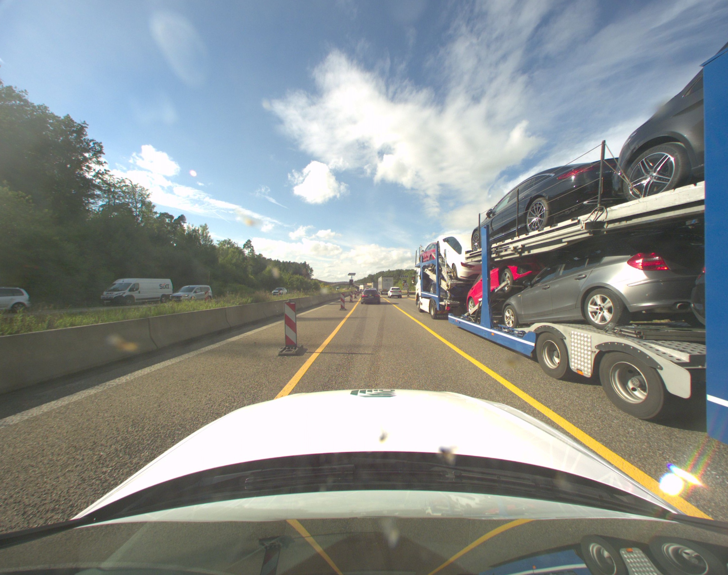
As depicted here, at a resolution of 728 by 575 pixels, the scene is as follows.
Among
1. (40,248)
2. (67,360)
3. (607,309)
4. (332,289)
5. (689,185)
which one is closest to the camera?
(689,185)

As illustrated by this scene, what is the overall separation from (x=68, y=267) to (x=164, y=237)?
49.2 meters

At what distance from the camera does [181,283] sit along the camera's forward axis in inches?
1590

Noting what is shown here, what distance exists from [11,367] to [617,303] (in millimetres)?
9089

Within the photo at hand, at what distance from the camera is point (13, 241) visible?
1988 centimetres

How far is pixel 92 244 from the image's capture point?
27.6 metres

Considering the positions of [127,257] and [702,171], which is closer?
[702,171]

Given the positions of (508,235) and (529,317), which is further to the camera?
(508,235)

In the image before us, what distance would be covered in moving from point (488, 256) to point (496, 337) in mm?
2028

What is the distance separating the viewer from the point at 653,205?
9.98 ft

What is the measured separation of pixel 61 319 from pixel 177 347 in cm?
223

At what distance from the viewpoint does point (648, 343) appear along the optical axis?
3007 millimetres

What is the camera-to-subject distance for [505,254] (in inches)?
254

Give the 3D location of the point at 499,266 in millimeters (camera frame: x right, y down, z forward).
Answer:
(3518, -511, 7330)

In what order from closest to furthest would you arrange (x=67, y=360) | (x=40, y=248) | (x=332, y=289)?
(x=67, y=360) → (x=40, y=248) → (x=332, y=289)

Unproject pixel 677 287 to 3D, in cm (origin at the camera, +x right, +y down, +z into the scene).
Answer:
(362, 2, 320)

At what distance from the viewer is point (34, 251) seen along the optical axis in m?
20.6

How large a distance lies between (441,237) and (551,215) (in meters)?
7.79

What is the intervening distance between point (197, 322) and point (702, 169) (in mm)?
10903

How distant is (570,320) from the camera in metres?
4.68

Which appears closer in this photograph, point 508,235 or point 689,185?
point 689,185

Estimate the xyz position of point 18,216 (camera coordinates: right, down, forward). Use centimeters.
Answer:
(-2601, -510, 2020)

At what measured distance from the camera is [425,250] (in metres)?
16.6
